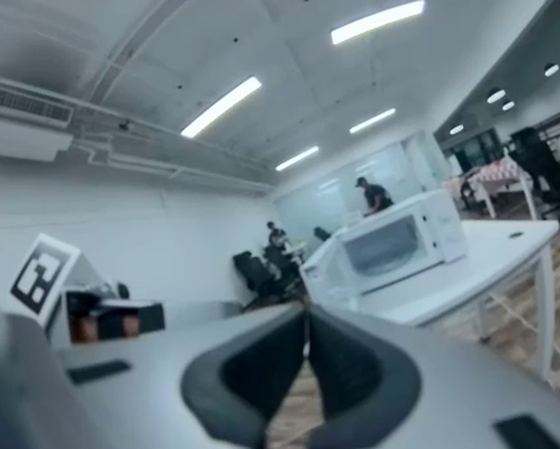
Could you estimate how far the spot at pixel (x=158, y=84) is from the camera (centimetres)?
225.2 centimetres from the camera.

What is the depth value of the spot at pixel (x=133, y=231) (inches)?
104.7 inches, roughly.

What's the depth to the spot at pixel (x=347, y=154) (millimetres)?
About 5252 millimetres.

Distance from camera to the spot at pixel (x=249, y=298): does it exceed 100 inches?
Yes.

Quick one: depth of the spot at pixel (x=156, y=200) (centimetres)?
318.9 centimetres or so.

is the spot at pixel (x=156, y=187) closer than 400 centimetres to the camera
Yes.

